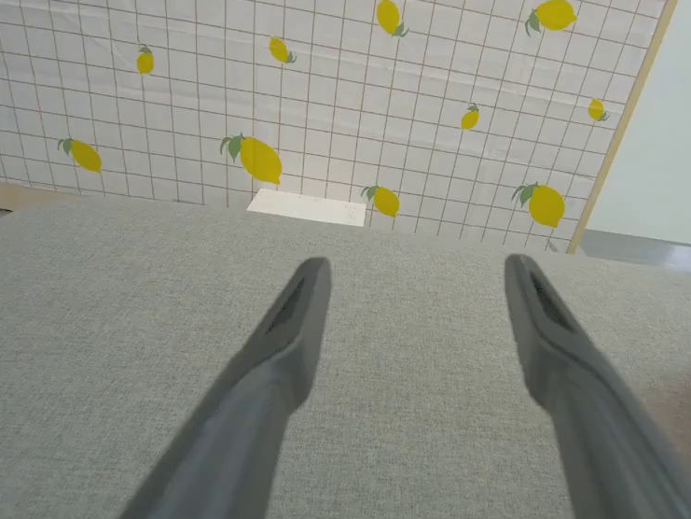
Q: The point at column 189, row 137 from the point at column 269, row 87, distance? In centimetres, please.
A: ~19.2 cm.
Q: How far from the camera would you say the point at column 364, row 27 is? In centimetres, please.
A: ~76.9 cm.
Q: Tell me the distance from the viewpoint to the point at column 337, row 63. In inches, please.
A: ~31.7 in.
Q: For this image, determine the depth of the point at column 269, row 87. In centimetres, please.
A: ~83.9 cm.
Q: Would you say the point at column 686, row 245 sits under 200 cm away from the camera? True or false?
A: True.
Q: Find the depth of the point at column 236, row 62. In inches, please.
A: ~32.3 in.
